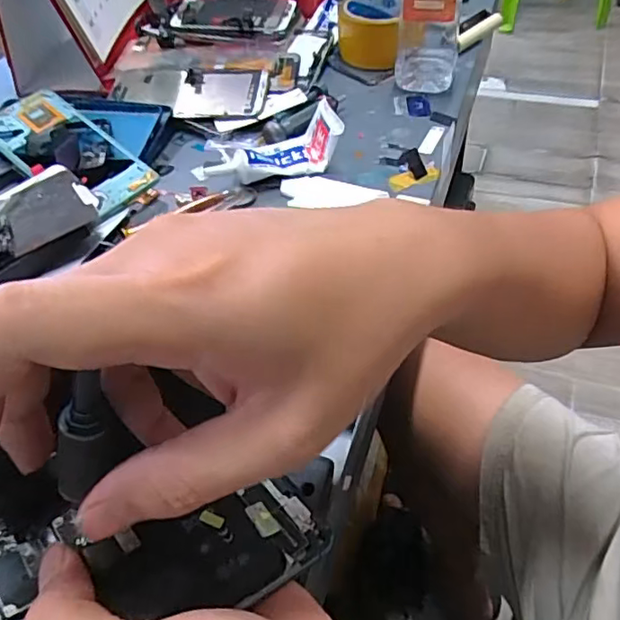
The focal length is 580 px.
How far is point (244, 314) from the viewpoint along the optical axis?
0.155m

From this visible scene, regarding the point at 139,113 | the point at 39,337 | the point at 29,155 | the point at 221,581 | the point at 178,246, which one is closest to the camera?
the point at 39,337

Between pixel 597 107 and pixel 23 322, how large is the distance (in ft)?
6.826

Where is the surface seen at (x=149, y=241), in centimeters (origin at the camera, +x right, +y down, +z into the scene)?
(-4.6, -2.0, 16.5)

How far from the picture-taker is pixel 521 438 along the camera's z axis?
0.543 m

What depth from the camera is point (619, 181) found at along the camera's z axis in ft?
5.267

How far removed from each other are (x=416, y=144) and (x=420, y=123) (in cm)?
3.1

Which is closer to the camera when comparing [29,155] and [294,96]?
[29,155]

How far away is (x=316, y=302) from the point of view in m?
0.165

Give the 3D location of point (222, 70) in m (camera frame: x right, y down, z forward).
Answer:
(-0.089, -0.243, 0.585)

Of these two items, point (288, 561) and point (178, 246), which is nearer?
point (178, 246)

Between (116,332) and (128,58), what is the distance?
0.582m

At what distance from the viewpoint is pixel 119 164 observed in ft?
1.629

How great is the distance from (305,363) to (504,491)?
0.452 m

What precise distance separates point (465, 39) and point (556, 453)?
43.5cm

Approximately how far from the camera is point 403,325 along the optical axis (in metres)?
0.187

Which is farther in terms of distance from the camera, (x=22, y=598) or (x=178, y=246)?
(x=22, y=598)

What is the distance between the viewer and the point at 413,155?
0.475 meters

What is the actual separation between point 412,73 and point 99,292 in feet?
1.683

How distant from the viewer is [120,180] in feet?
1.547

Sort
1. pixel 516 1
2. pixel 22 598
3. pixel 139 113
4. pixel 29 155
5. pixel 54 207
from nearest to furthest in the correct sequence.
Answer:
pixel 22 598
pixel 54 207
pixel 29 155
pixel 139 113
pixel 516 1

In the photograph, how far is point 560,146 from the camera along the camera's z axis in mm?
1725

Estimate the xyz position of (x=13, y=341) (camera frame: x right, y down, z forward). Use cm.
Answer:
(-7.2, 0.8, 14.1)
